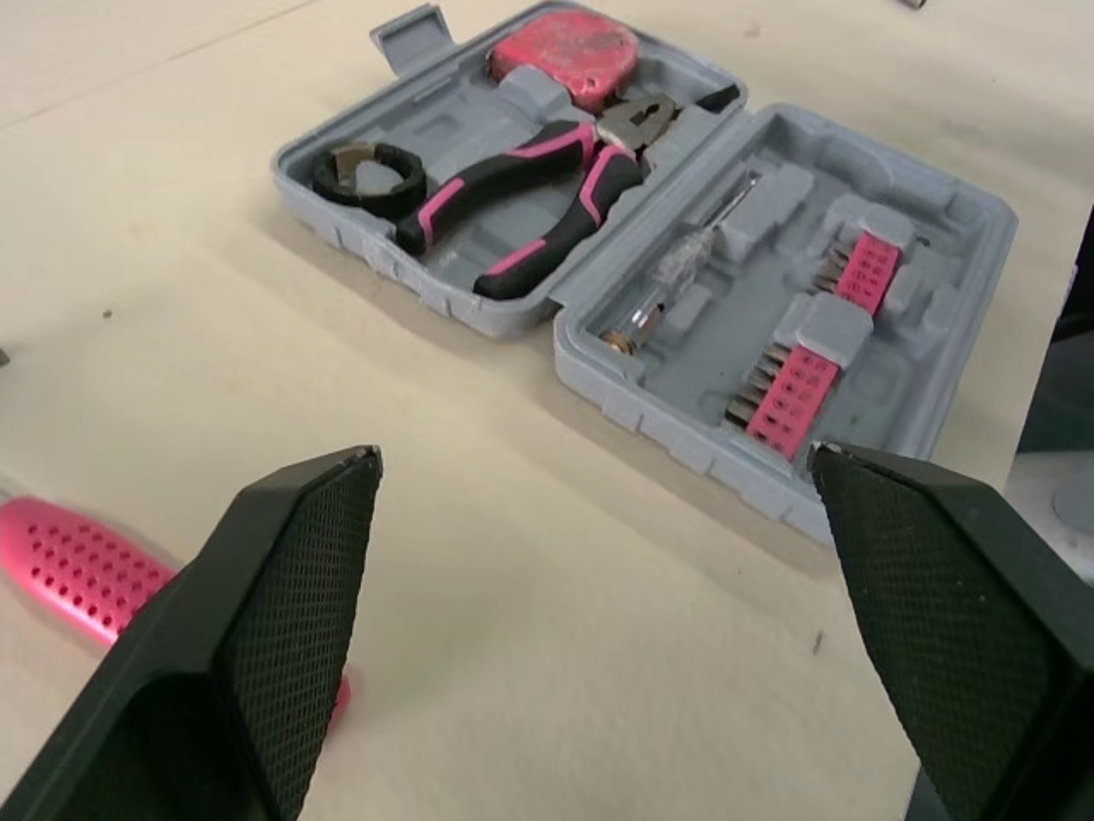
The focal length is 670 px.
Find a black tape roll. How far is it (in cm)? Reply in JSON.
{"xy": [335, 163], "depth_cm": 26.1}
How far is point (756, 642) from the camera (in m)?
0.18
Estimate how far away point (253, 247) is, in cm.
25.1
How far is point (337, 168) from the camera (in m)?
0.26
